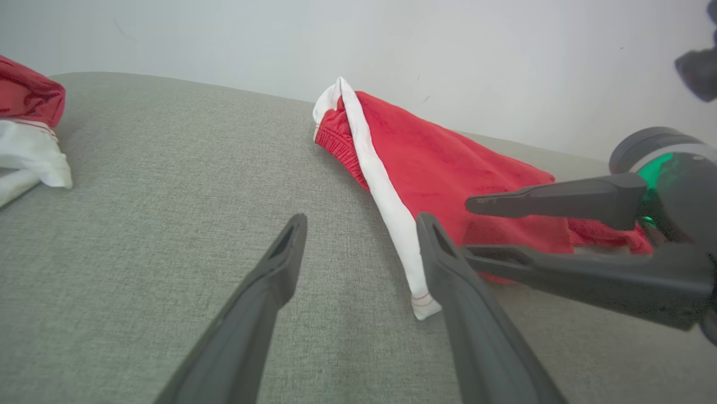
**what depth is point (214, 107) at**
30.8 centimetres

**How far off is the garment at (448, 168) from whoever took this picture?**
24.7 centimetres

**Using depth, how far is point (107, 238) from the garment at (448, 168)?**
25.8 centimetres

